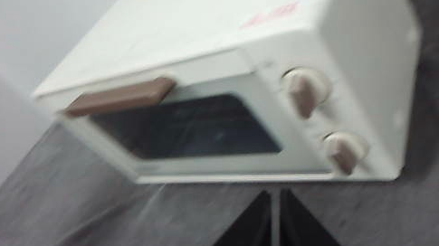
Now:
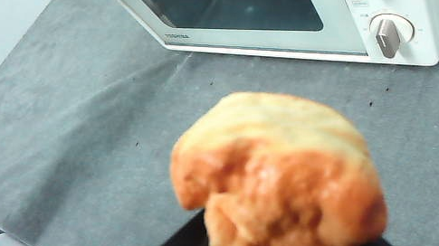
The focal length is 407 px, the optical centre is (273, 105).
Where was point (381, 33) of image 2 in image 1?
[335, 152]
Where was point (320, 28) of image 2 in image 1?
[280, 150]
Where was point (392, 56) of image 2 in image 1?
[351, 173]
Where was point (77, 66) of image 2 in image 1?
[53, 206]
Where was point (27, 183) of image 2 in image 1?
out of view
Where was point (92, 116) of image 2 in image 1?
out of view
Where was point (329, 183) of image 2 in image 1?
moved
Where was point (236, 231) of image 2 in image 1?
moved
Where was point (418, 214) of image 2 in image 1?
out of view
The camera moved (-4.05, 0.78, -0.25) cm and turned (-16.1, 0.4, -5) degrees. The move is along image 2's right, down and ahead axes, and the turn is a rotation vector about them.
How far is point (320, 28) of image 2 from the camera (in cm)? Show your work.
In image 1: (280, 150)
Lens distortion: small
Without the rotation = (280, 150) rotated by (16.1, -0.4, 5) degrees = (278, 35)
Parallax in x = 278 - 320 = -42 px
Pixels from centre = 278 - 273 = 5 px
Depth = (focal length * move right - pixels from centre * move ahead) / parallax = (407 * (-4.05) - 5 * (-0.25)) / (-42) = (-1648.35 - (-1.25)) / (-42) = -1647.1 / (-42) = 39.2 cm
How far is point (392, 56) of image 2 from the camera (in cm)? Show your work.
In image 1: (351, 173)
Lens distortion: small
Without the rotation = (351, 173) rotated by (16.1, -0.4, 5) degrees = (346, 64)
Parallax in x = 346 - 392 = -46 px
Pixels from centre = 346 - 273 = 73 px
Depth = (focal length * move right - pixels from centre * move ahead) / parallax = (407 * (-4.05) - 73 * (-0.25)) / (-46) = (-1648.35 - (-18.25)) / (-46) = -1630.1 / (-46) = 35.4 cm
